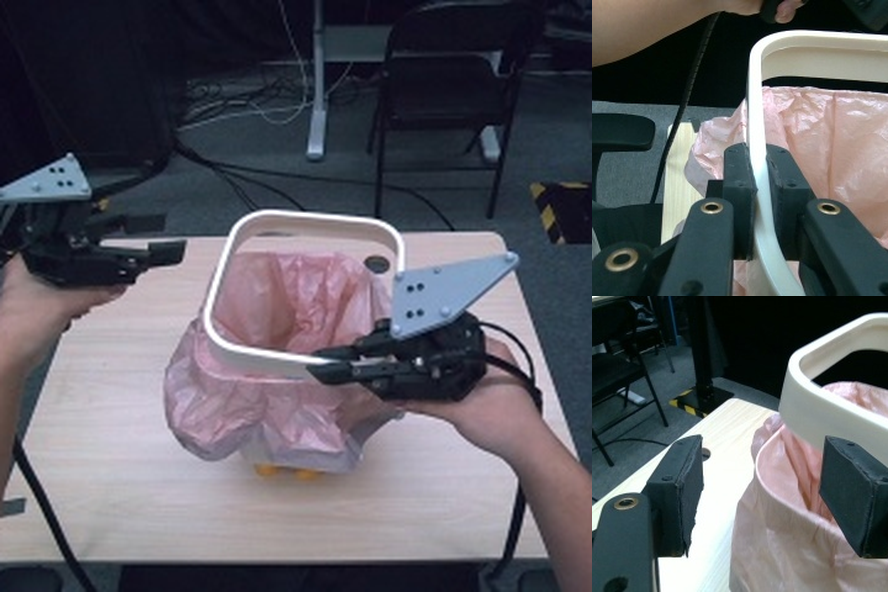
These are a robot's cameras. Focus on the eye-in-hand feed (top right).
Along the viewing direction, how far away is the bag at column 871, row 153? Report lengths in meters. Around 0.242 m
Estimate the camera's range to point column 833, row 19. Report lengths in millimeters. Around 1245 mm
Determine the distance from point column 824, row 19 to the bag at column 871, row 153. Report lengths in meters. Around 1.198 m
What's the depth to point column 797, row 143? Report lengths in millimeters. Around 227 mm
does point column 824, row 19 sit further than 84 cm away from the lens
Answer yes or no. Yes
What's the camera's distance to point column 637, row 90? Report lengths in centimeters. Around 140.2 cm
